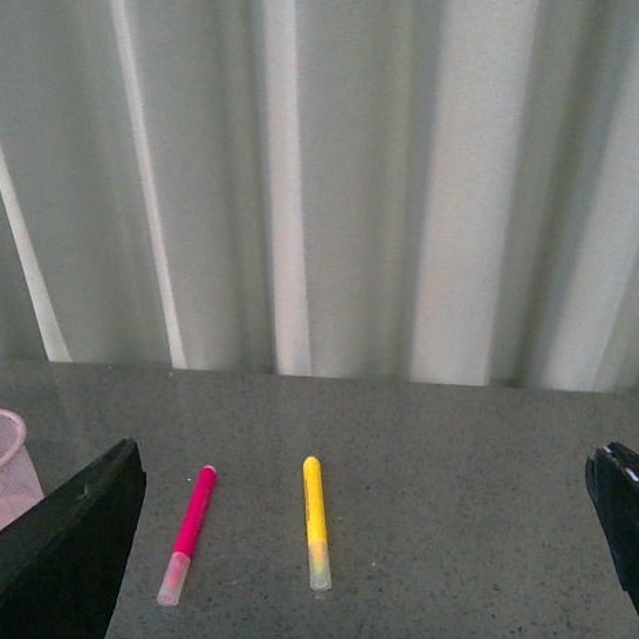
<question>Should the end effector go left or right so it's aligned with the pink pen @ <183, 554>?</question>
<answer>Left.</answer>
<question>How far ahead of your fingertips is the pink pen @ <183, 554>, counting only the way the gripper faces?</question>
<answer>202 millimetres.</answer>
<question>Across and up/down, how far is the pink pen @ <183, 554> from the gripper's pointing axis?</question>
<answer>109 millimetres left, then 286 millimetres down.</answer>
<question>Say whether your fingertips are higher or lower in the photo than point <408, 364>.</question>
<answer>Lower.</answer>
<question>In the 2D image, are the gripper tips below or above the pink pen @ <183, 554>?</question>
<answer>Above.</answer>
